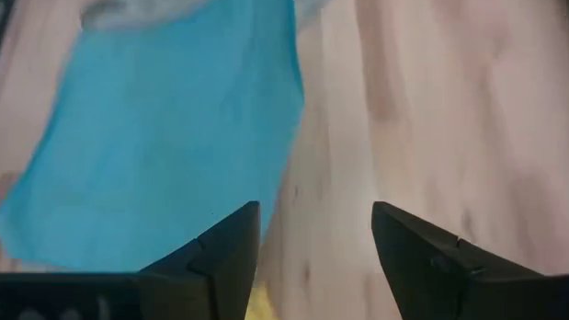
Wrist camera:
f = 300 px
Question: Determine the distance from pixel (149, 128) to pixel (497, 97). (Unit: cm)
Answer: 38.4

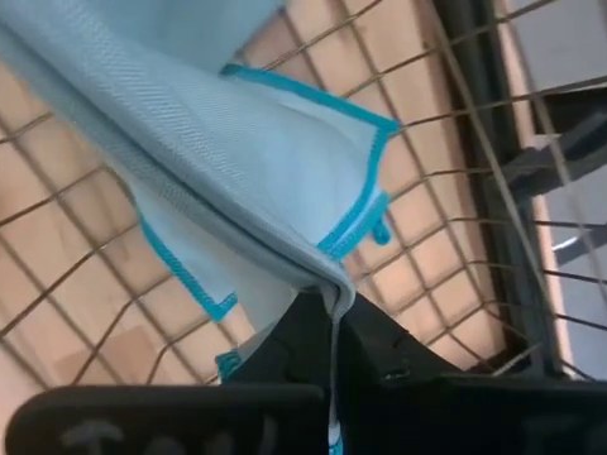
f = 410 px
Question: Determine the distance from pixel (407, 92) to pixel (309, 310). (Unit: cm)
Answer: 14.9

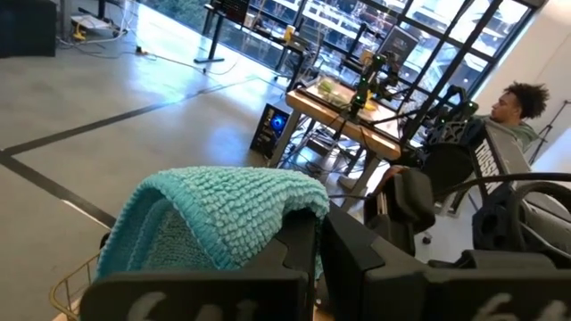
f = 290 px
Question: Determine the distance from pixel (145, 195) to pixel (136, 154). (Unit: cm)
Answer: 219.6

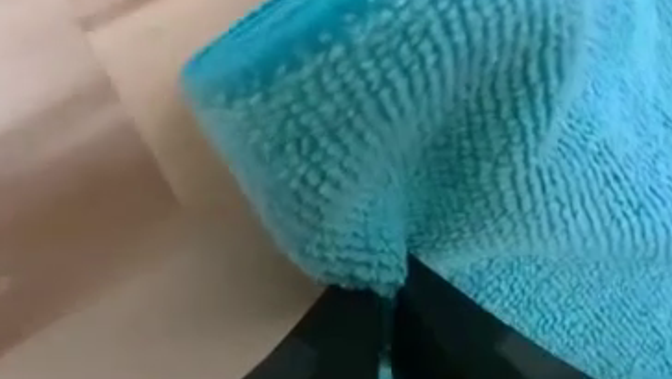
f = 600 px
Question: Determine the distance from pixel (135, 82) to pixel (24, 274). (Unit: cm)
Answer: 3.4

